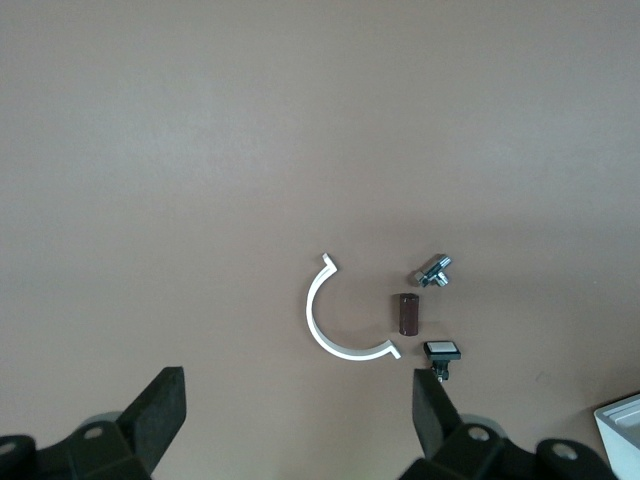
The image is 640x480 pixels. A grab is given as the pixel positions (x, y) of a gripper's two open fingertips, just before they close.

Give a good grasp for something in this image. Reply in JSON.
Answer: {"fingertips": [[311, 339], [328, 328]]}

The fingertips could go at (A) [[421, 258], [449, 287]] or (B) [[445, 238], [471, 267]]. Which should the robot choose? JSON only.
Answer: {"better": "A", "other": "misses"}

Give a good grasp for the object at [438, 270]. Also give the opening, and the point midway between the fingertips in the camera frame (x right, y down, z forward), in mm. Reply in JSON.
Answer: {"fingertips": [[424, 259], [446, 287]], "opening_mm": 57, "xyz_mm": [175, 46, 604]}

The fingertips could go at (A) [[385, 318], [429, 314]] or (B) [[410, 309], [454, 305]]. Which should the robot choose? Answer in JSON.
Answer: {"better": "A", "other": "finger_hits_object"}

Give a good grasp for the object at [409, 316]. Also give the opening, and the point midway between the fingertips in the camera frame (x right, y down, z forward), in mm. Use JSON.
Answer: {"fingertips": [[393, 312], [421, 311]], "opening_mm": 46, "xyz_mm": [133, 108, 612]}

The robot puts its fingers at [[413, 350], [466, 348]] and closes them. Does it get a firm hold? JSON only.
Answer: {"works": true}

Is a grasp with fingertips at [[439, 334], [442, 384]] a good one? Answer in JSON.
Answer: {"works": true}

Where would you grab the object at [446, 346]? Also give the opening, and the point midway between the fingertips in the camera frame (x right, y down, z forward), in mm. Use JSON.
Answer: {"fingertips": [[412, 352], [466, 350]], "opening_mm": 88, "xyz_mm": [188, 173, 622]}

